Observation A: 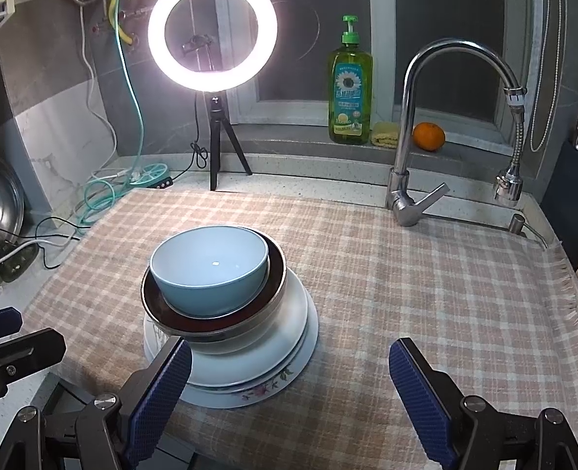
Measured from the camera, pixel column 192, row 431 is 25.3 centimeters away.
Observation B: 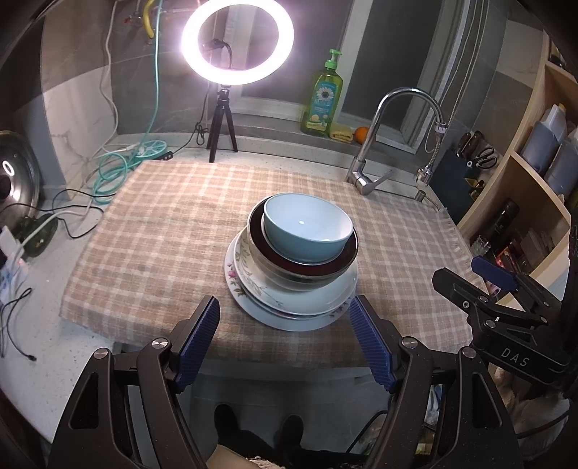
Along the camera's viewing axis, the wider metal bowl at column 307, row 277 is 23.4 centimeters out.
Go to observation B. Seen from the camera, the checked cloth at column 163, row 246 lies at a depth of 34.2 centimeters.
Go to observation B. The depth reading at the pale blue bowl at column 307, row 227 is 27.7 centimeters.
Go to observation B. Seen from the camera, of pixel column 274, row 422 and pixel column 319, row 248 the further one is pixel column 274, row 422.
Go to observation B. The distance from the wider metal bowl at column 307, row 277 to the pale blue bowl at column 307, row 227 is 7.0 centimeters.
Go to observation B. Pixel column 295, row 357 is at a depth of 27.7 centimeters.
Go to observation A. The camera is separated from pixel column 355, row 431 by 24.6 centimeters.
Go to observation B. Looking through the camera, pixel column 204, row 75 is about 40.8 centimeters away.
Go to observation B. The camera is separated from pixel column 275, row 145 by 64.8 centimeters.
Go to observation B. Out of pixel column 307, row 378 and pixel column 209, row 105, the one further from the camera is pixel column 307, row 378.
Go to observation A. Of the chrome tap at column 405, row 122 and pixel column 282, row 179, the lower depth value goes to the chrome tap at column 405, row 122.
